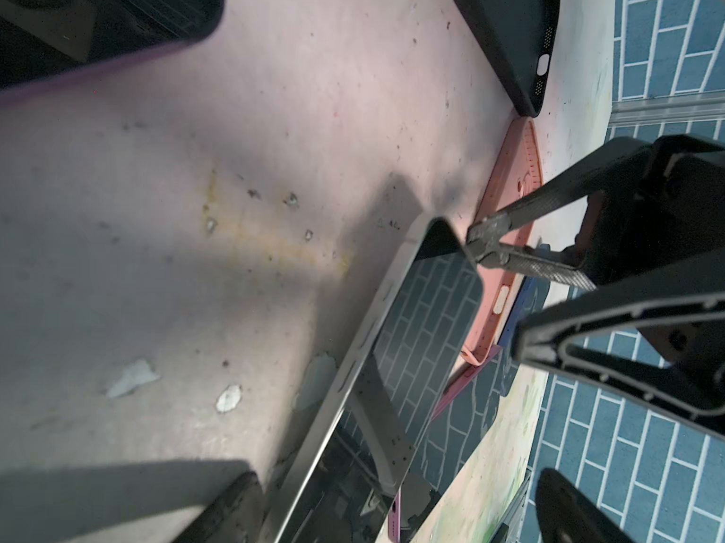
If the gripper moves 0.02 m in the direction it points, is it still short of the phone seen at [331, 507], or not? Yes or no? No
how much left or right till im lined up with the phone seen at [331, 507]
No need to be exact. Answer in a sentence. The lateral offset of the phone seen at [331, 507] from the gripper fingertips is 2 cm to the left.
